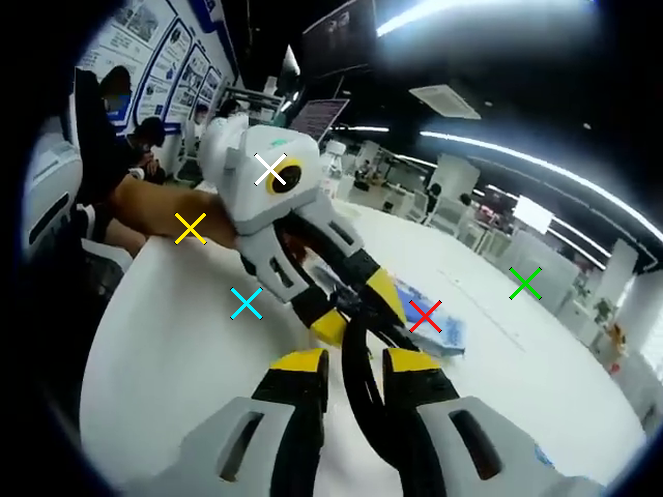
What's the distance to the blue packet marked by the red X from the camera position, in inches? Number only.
10.3

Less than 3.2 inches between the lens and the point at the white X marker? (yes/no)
no

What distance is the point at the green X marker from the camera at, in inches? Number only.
33.9

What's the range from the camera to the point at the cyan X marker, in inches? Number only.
7.5

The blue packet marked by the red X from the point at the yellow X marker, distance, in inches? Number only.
11.7

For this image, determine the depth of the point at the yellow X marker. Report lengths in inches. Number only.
7.6

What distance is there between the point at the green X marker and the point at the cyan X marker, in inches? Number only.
46.7

